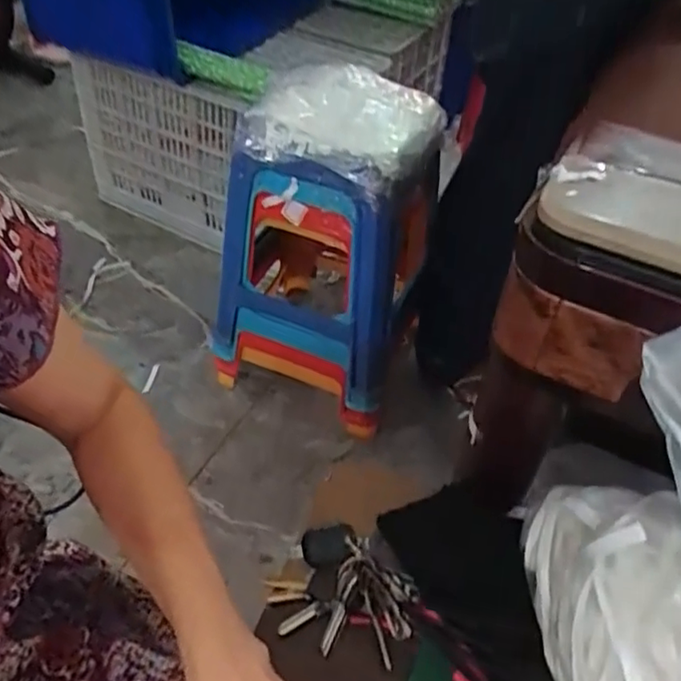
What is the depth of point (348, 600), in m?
0.450
